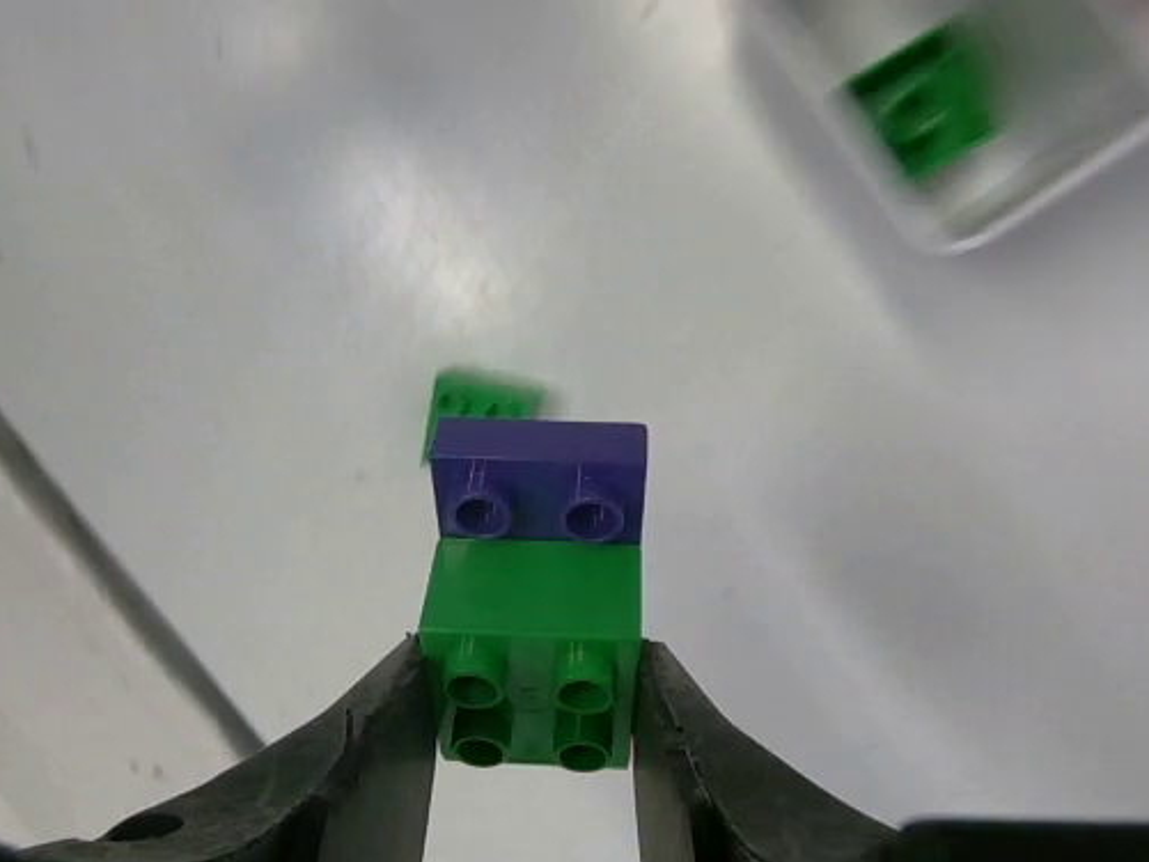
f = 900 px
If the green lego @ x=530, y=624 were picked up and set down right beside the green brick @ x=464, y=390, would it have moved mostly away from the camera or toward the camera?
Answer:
Away from the camera.
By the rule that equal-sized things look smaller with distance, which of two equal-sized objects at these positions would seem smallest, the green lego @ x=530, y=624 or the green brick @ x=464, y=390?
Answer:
The green brick.
